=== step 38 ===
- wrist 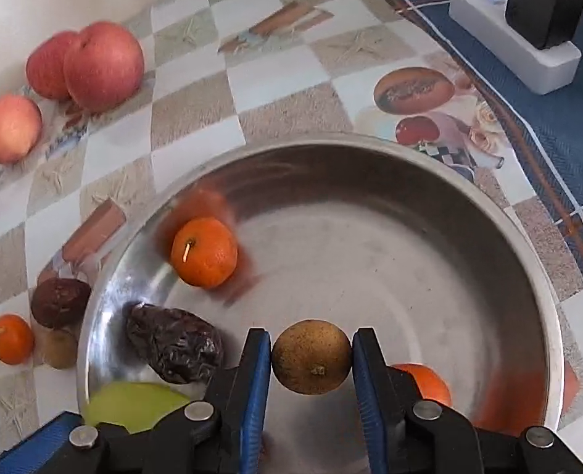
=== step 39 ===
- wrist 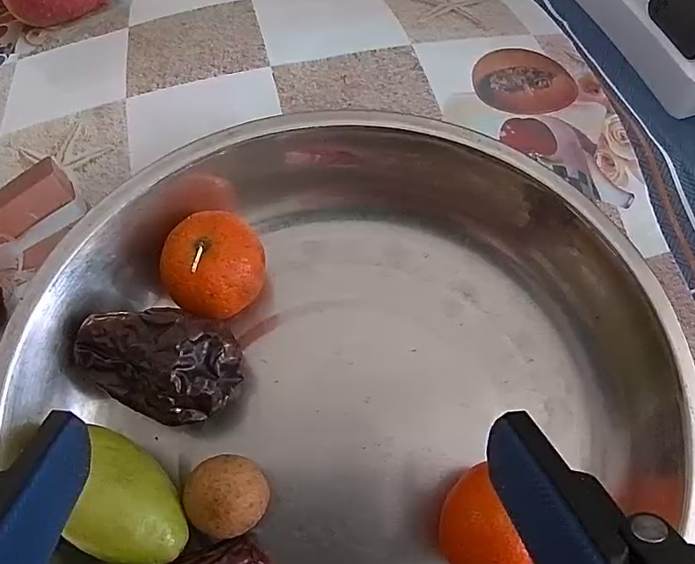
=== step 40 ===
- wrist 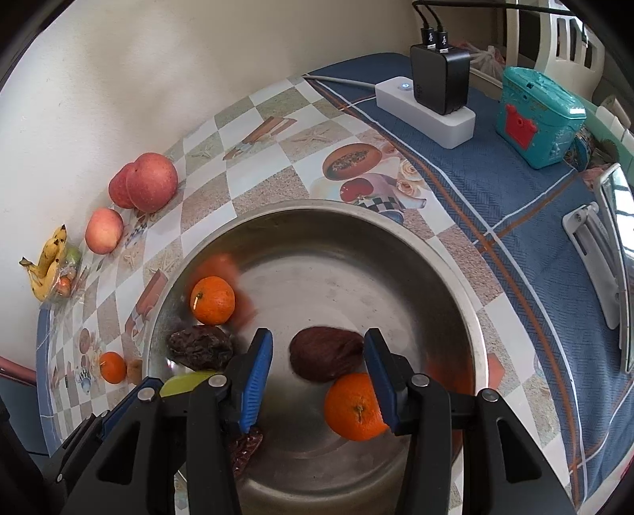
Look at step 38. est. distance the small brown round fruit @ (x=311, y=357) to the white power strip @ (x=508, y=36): 24.4 centimetres
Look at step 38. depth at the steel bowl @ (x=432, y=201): 17.2 centimetres
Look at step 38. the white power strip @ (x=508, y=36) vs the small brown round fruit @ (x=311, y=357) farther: the white power strip
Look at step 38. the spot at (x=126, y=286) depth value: 18.9 centimetres
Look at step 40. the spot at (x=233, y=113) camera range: 30.7 centimetres
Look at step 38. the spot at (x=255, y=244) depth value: 20.4 centimetres
